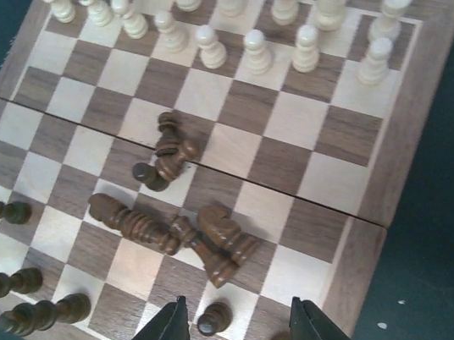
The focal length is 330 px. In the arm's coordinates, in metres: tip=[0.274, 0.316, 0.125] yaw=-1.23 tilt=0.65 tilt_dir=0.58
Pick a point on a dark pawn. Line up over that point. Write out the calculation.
Dark pawn: at (26, 281)
Where the gripper would land: (267, 292)
Offset right in the image: about -0.148 m
Offset up in the image: about 0.004 m
Image right, in the arm's axes = (cos(yaw), sin(yaw)) = (cos(-1.23), sin(-1.23)) = (0.334, -0.942)
Image up, in the arm's axes = (-sin(yaw), cos(yaw)) = (0.942, 0.334)
Move = offset right * image right + offset up * image up = -0.148 * (0.334, -0.942) + 0.004 * (0.942, 0.334) = (-0.046, 0.141) m
Target = tip + move = (0.274, 0.316) + (-0.046, 0.141) = (0.228, 0.457) m
Length of the move = sqrt((-0.046)^2 + 0.141^2) = 0.148 m
Lined up to begin with (within 0.02 m)? 0.148 >= 0.02, so no
